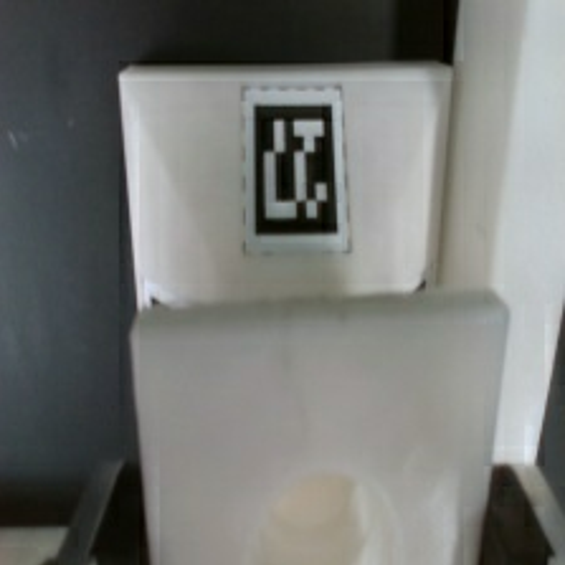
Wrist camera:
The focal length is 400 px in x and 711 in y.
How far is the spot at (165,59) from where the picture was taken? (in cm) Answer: 10.8 centimeters
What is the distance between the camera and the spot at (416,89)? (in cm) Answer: 10.9 centimeters
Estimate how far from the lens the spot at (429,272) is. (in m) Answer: 0.116 meters
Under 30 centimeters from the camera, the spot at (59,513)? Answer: Yes
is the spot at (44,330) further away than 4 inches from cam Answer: Yes
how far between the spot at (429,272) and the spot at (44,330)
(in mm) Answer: 115 millimeters
